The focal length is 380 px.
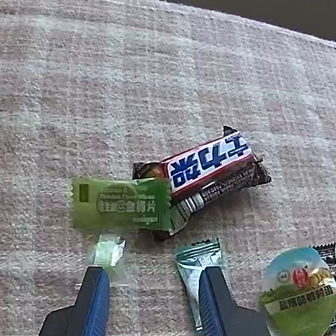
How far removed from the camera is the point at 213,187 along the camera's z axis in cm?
19.3

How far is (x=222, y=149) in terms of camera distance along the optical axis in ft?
0.666

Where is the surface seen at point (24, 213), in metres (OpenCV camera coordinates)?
(-0.069, 0.022, 0.175)

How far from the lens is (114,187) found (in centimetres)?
18.1

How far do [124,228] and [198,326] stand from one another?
5.9 cm

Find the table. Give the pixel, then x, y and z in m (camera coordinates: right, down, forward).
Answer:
(318, 103), at (0.117, -0.051, 0.280)

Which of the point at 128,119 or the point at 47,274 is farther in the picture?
the point at 128,119

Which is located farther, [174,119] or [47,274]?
[174,119]

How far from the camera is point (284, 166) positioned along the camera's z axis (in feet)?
0.786

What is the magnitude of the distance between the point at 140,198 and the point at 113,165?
0.030m

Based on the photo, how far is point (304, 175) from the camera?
0.794 feet

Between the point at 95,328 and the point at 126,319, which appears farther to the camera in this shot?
the point at 126,319

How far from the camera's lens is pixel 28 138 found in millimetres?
193

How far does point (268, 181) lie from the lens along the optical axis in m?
0.219

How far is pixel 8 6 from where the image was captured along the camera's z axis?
0.758 ft

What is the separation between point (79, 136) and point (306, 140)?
155 millimetres

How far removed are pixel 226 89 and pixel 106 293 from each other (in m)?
0.178

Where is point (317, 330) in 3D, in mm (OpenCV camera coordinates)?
(79, 84, 178)
